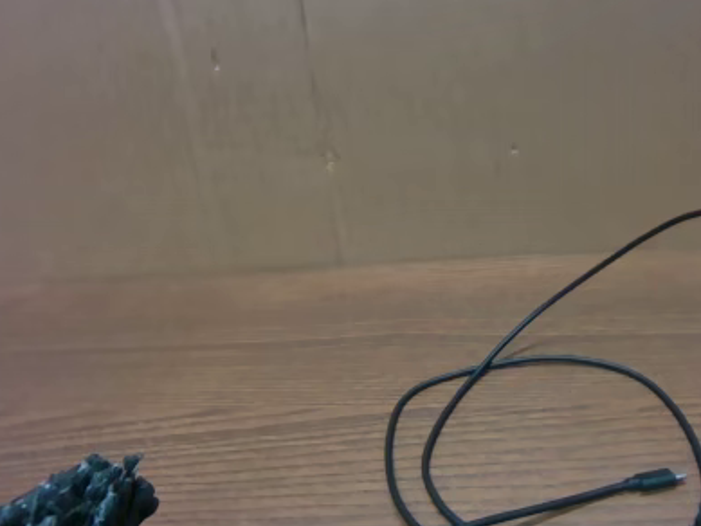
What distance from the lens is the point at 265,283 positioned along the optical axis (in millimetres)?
654

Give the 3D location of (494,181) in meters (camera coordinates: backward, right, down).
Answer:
(-0.593, 0.150, -0.085)

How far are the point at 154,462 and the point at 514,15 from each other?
476 mm

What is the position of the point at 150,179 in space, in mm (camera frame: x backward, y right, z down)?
(-682, -219, -93)

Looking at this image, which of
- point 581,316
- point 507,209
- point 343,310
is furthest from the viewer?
point 507,209

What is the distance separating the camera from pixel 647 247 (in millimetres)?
577

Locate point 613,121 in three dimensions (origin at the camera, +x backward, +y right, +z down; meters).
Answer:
(-0.542, 0.255, -0.138)

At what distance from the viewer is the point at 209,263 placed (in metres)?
0.71

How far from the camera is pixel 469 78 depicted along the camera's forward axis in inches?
22.07

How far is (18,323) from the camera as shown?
0.66 m

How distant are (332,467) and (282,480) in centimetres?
3.2

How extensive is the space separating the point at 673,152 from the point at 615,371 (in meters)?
0.26

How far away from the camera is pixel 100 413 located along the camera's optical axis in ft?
1.56

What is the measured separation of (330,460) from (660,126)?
0.43m

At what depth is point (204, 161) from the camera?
2.160ft

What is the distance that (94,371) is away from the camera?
537 millimetres

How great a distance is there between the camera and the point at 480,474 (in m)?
0.34

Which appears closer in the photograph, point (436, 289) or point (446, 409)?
point (446, 409)

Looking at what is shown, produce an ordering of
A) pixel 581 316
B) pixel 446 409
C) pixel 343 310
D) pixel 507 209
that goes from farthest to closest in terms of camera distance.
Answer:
pixel 507 209 > pixel 343 310 > pixel 581 316 > pixel 446 409

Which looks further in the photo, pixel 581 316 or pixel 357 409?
pixel 581 316

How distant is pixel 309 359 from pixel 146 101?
342 millimetres

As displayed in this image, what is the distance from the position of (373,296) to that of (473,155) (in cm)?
17.5

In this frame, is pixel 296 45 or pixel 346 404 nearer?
pixel 346 404
